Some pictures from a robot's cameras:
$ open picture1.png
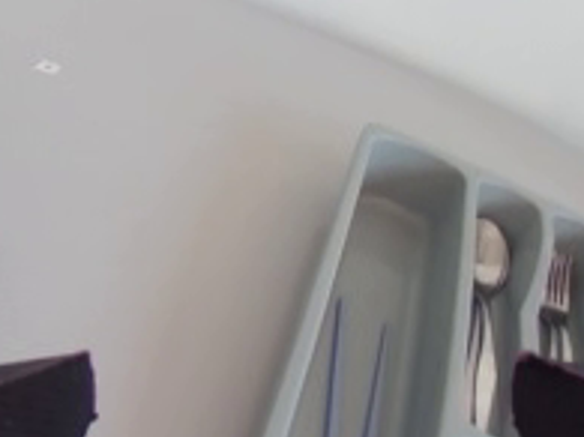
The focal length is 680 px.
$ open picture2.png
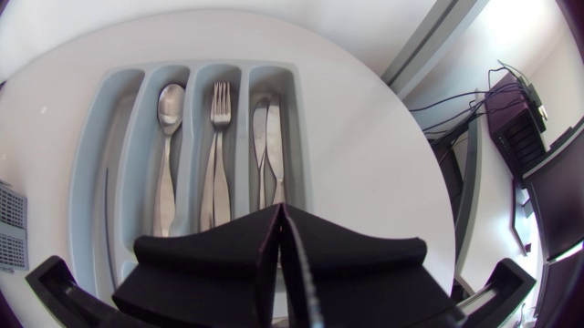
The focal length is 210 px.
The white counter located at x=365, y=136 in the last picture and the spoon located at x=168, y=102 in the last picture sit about 28.7 cm from each other.
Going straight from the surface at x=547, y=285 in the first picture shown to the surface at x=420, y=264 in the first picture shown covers 9.9 cm.
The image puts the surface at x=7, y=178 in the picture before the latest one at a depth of 42.0 cm.
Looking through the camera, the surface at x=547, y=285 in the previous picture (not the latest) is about 48.5 cm away.
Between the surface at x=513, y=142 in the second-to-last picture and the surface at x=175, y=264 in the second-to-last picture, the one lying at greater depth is the surface at x=513, y=142 in the second-to-last picture.
